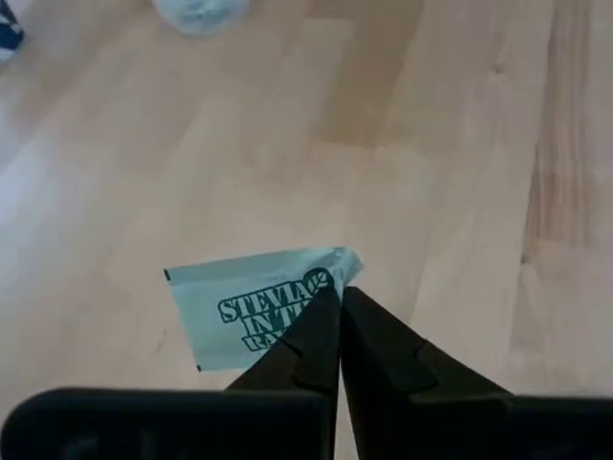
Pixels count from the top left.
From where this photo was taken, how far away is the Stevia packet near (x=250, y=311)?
approximately 11.4 centimetres
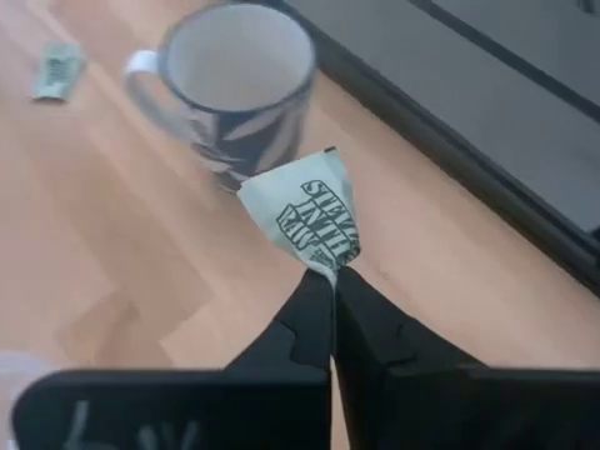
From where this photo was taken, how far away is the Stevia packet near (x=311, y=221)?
approximately 11.1 centimetres
